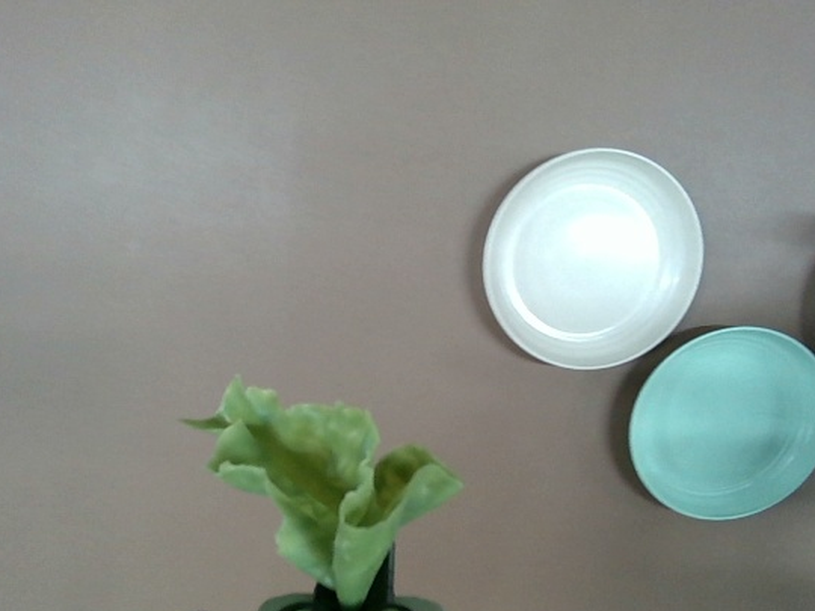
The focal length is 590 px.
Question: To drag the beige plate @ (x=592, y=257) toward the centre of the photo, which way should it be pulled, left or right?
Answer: Left

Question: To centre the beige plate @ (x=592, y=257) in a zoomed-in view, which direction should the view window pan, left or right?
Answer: Right

